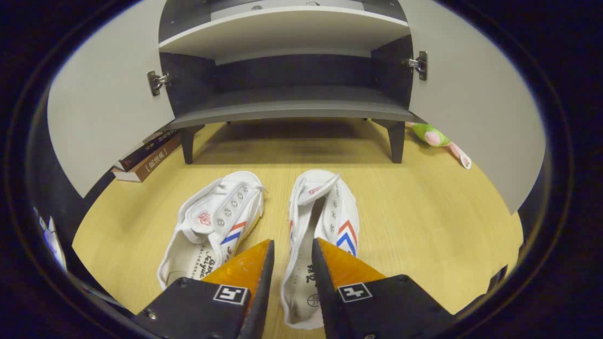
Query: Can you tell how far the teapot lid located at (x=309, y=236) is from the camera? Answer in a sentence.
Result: I don't see the teapot lid anywhere in the frame.
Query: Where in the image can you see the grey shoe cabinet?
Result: (x=291, y=106)
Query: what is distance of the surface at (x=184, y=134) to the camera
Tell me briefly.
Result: Roughly 294 millimeters from the viewpoint.
